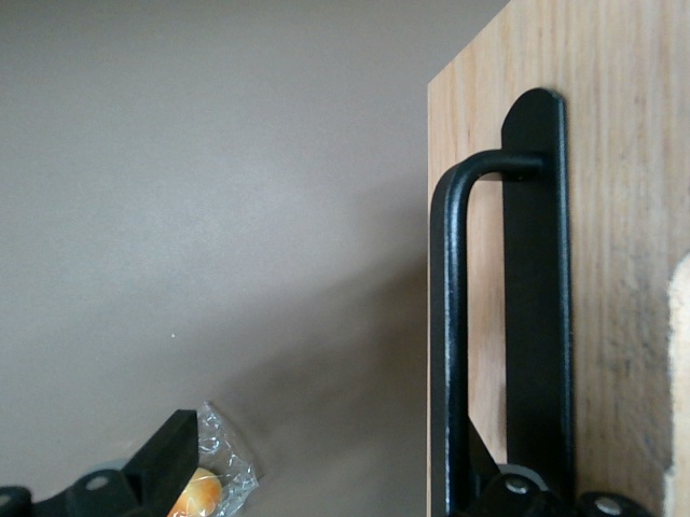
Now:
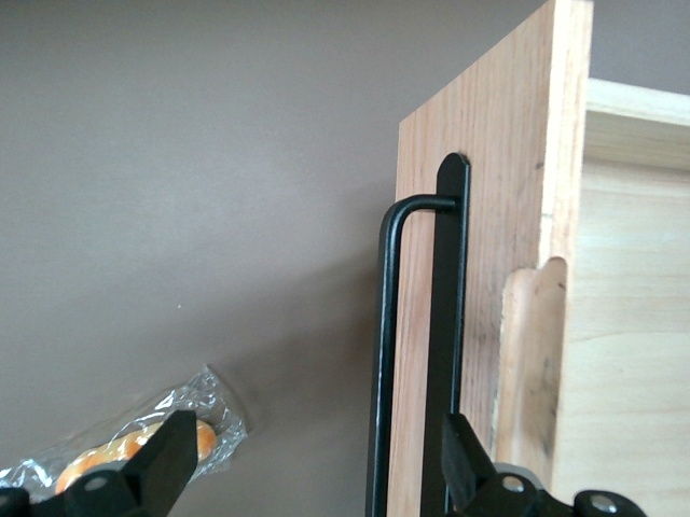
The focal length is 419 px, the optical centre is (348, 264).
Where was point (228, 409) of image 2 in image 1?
[234, 454]
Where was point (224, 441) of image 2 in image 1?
[232, 492]
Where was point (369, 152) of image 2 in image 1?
[382, 147]
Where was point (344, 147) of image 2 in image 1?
[353, 142]
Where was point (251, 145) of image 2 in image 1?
[247, 146]
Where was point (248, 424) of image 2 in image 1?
[259, 471]
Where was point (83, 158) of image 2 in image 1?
[55, 171]
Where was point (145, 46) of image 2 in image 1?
[121, 41]
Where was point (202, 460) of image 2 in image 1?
[206, 515]
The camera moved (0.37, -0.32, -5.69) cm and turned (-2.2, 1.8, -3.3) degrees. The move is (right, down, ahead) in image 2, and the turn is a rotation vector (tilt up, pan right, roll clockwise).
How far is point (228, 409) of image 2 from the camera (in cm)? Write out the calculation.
Same point in image 1: (234, 454)
Lens distortion: small
Without the rotation = (234, 454) rotated by (2.2, -1.8, 3.3) degrees = (211, 429)
Disparity in y = 429 - 409 = 20 px
Pixels from centre = 429 - 264 = 165 px
Depth = (focal length * move down - pixels from centre * move ahead) / disparity = (419 * (-0.32) - 165 * (-5.69)) / 20 = (-134.08 - (-938.85)) / 20 = 804.77 / 20 = 40.2 cm
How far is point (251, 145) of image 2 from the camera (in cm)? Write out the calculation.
Same point in image 1: (247, 146)
Lens distortion: small
Without the rotation = (247, 146) rotated by (2.2, -1.8, 3.3) degrees = (239, 121)
Disparity in y = 121 - 145 = -24 px
Pixels from centre = 121 - 264 = -143 px
Depth = (focal length * move down - pixels from centre * move ahead) / disparity = (419 * (-0.32) - (-143) * (-5.69)) / (-24) = (-134.08 - 813.67) / (-24) = -947.75 / (-24) = 39.5 cm
